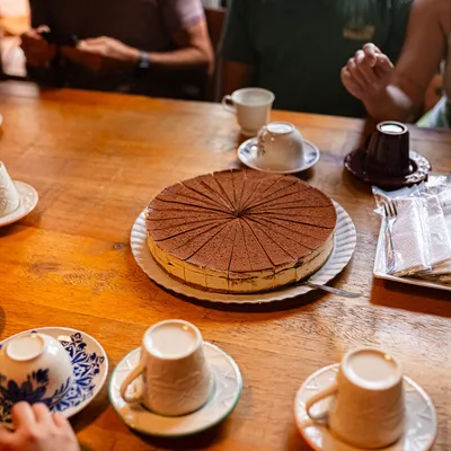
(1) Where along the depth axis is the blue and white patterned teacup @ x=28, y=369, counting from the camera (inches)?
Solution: About 35.9 in.
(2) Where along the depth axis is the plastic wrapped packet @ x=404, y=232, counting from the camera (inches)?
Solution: About 45.5 in.
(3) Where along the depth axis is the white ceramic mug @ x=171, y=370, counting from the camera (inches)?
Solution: About 35.0 in.
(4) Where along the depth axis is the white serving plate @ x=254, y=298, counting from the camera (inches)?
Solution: About 42.7 in.
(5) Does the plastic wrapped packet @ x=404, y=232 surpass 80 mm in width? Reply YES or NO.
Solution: NO
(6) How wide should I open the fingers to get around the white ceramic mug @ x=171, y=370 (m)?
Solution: That'd be about 0.077 m.
